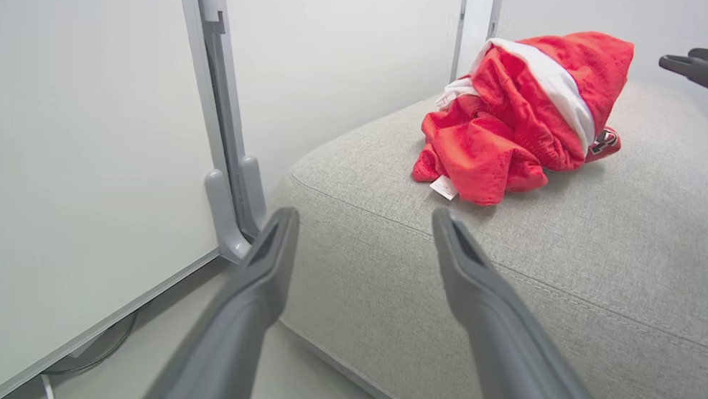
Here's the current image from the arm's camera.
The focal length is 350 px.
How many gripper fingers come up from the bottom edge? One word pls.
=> Two
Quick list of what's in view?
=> Crumpled cloth, upholstered seat, white panels, gripper fingers, floor cable
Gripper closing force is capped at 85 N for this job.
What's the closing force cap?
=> The closing force is capped at 85 N.
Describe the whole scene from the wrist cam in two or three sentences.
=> A bunched-up red and white cloth is lying on a light grey upholstered surface. White panels with grey frames stand beside and behind it, with a bit of pale floor and a dark cable at lower left. Two grey gripper fingers reach in from the bottom edge.
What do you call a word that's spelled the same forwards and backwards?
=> It's called a palindrome.
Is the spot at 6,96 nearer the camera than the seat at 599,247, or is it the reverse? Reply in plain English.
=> Between the seat at 599,247 and the spot at 6,96, the nearer to the camera turns out to be the seat at 599,247.
